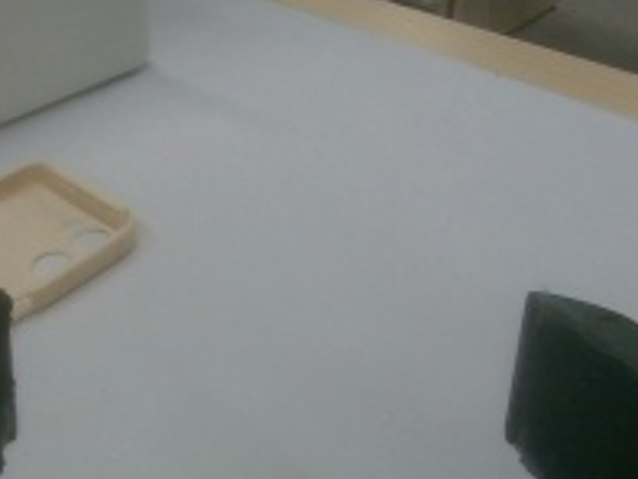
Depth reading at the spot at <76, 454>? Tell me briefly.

Looking through the camera, the spot at <76, 454> is about 0.215m away.

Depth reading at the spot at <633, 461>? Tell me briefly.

Looking through the camera, the spot at <633, 461> is about 0.081m away.

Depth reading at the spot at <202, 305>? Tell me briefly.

Looking through the camera, the spot at <202, 305> is about 0.272m away.

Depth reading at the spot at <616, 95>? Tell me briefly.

Looking through the camera, the spot at <616, 95> is about 0.461m away.

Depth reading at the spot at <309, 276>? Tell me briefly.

Looking through the camera, the spot at <309, 276> is about 0.289m away.

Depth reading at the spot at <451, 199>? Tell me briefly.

Looking through the camera, the spot at <451, 199> is about 0.335m away.

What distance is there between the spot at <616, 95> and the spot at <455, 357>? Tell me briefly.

Measured in 3D, the distance from the spot at <616, 95> to the spot at <455, 357> is 0.270m.

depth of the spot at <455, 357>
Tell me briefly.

The spot at <455, 357> sits 0.260m from the camera.

